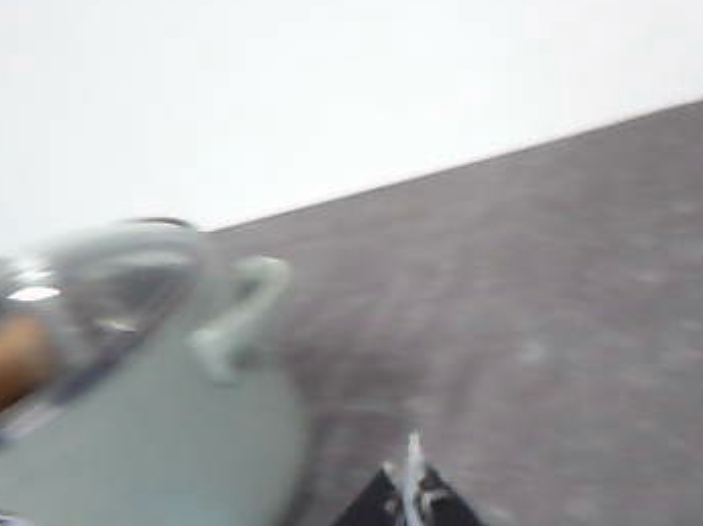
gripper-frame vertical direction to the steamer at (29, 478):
down
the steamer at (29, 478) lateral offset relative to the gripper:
left 14.1 cm
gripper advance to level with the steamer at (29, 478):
18.3 cm
